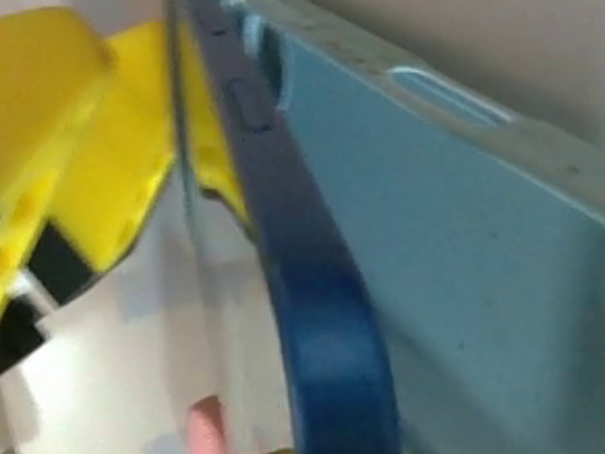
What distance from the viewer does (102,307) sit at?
13.04 inches

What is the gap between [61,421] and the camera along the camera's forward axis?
0.47 meters

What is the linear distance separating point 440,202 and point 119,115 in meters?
0.11

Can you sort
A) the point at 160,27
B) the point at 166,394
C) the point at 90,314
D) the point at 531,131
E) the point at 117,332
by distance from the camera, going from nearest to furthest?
1. the point at 531,131
2. the point at 160,27
3. the point at 166,394
4. the point at 117,332
5. the point at 90,314

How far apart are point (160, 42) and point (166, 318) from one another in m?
0.11

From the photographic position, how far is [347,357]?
0.202 ft

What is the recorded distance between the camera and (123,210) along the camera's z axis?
0.20 meters

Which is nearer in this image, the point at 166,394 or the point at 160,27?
the point at 160,27

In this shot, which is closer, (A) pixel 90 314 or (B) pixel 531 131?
(B) pixel 531 131

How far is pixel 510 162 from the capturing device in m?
0.10

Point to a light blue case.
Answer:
[539, 268]

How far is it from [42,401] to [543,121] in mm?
448

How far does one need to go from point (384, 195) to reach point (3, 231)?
0.208 ft

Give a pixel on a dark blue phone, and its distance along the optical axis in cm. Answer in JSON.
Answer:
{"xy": [322, 330], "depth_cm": 6.2}

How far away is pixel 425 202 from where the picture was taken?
0.12 metres

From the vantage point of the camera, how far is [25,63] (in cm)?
13.5

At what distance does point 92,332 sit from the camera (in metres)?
0.36

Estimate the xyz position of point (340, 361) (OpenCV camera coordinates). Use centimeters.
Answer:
(0.3, 1.0, 6.2)

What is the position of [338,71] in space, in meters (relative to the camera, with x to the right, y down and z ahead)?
(0.006, -0.024, 0.125)
